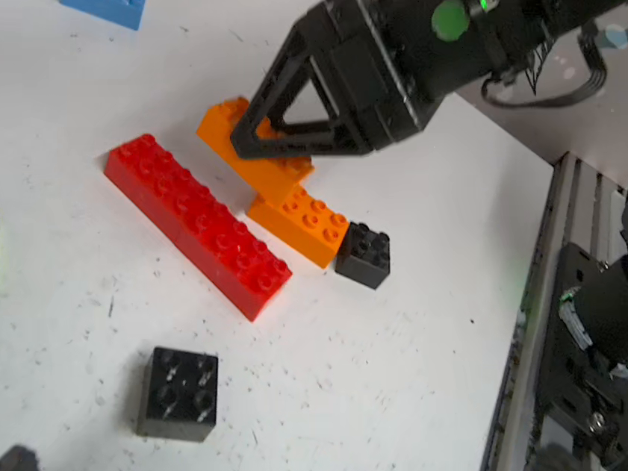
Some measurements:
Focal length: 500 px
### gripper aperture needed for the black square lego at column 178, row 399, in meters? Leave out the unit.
0.033

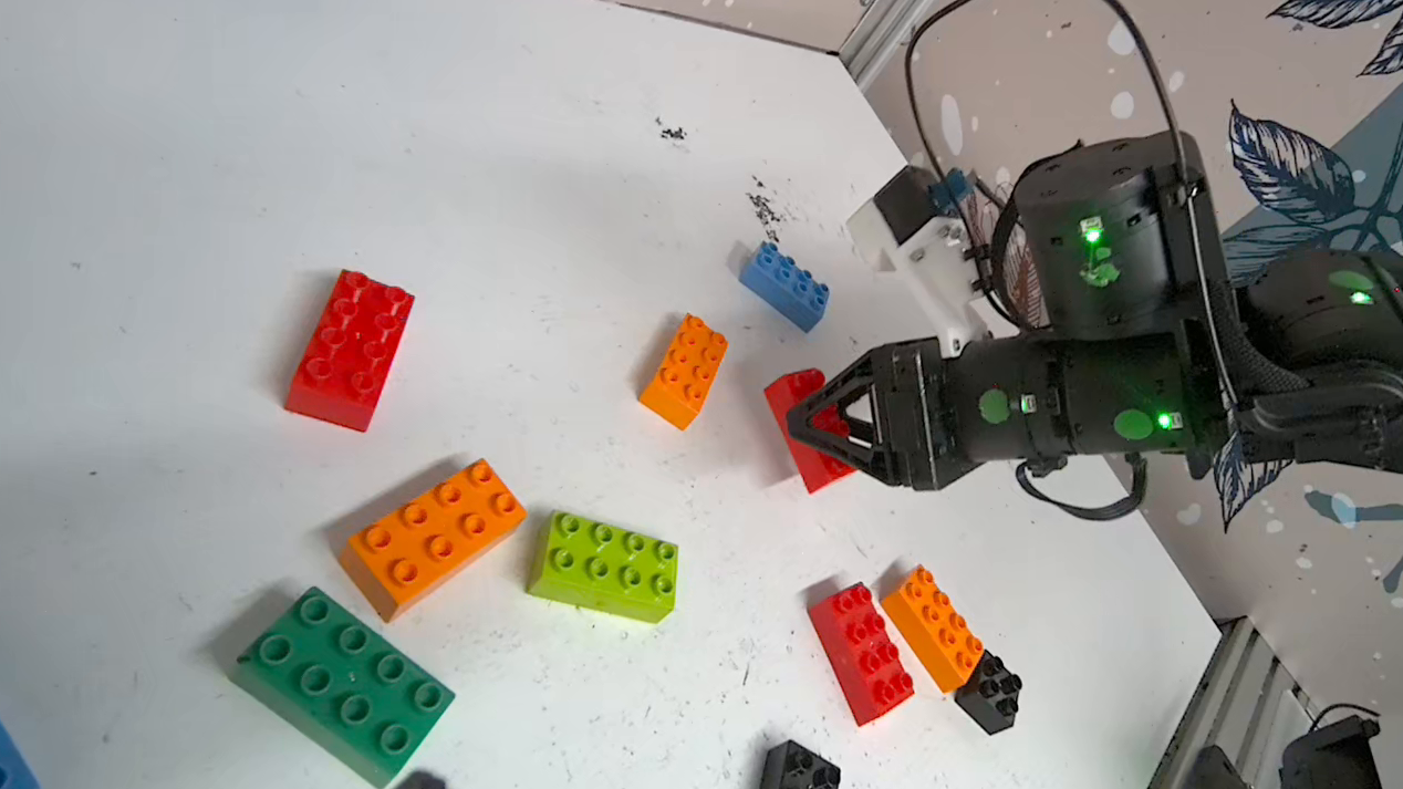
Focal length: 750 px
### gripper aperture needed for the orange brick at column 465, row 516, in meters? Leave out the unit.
0.032

